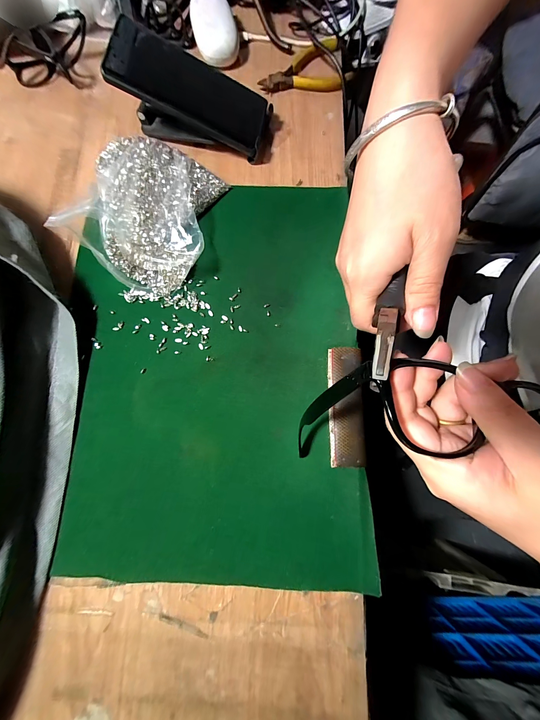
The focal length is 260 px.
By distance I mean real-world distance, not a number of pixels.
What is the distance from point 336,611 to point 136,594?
0.182 m

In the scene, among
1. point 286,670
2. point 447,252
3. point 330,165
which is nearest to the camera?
point 447,252

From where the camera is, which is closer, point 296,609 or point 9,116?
point 296,609

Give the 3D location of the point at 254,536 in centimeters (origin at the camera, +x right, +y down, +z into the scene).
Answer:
(-1.4, 16.4, 24.5)

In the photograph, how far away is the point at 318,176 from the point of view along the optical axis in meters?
0.324

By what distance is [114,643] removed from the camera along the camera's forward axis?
0.232 meters

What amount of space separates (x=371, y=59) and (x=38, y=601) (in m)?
0.774

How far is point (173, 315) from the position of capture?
0.287m

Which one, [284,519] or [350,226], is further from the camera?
[284,519]

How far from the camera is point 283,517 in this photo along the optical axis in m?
0.249

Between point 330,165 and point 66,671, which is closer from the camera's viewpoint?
point 66,671

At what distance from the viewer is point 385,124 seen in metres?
0.127

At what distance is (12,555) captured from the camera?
0.227 meters

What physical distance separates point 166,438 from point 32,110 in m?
0.462

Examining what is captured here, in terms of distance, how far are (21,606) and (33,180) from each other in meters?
0.450

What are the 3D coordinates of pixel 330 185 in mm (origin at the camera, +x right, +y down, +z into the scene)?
(74, -214, 322)

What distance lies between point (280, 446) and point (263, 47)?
0.529 meters

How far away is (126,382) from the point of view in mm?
277

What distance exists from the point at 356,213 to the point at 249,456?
22.2cm

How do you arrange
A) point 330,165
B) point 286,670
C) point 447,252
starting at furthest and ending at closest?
point 330,165 > point 286,670 > point 447,252

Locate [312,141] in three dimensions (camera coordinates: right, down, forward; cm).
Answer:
(5.5, -27.9, 33.5)

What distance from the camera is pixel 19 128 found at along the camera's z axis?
0.339 meters

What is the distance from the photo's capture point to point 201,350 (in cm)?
28.0
